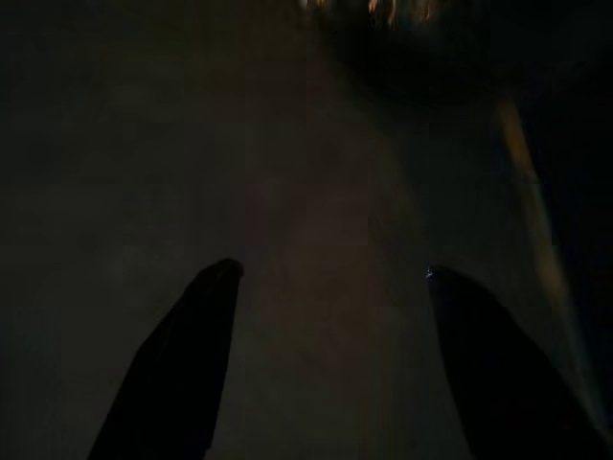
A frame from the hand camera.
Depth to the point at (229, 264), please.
It's 10 cm away.
